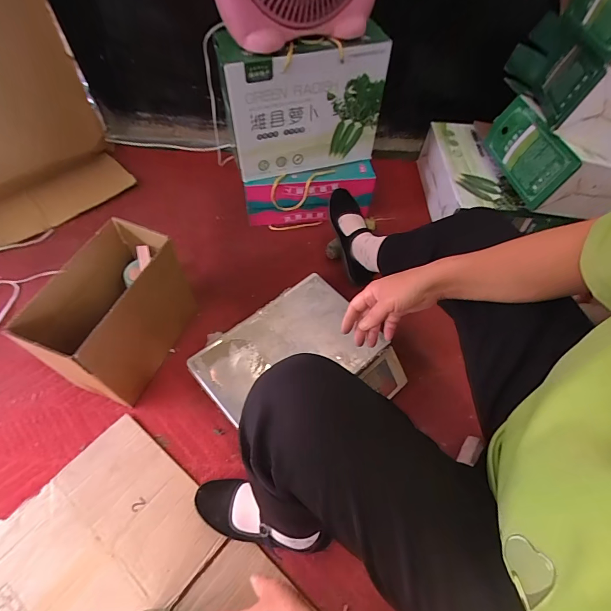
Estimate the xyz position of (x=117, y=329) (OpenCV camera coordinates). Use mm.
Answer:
(-317, 41, 609)

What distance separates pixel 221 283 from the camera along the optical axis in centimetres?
90.8

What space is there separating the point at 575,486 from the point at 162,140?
53.08 inches

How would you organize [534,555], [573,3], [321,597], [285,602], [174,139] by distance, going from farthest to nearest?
[174,139], [573,3], [321,597], [285,602], [534,555]

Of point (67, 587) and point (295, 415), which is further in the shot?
point (67, 587)

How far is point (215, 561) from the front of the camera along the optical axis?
0.588 meters

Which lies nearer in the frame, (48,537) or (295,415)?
(295,415)

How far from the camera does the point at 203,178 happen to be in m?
1.052

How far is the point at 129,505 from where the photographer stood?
0.625 m

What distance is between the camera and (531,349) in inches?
16.78

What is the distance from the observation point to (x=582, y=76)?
2.520 feet

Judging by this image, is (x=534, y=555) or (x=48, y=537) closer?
(x=534, y=555)

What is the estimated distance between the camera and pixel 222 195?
1.045m

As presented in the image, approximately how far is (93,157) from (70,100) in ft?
0.554

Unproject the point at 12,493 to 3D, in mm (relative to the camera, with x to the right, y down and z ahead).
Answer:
(-526, 339, 643)

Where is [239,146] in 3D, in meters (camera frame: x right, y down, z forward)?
(-0.150, -0.363, 0.836)

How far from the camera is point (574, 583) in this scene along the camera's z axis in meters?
0.173

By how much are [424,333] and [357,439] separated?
0.503 meters

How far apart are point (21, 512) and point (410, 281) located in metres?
0.748

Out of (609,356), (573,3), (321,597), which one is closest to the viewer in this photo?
(609,356)

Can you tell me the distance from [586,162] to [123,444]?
1.117 meters

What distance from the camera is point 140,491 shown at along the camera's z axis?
0.637 meters

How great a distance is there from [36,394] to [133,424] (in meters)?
0.225
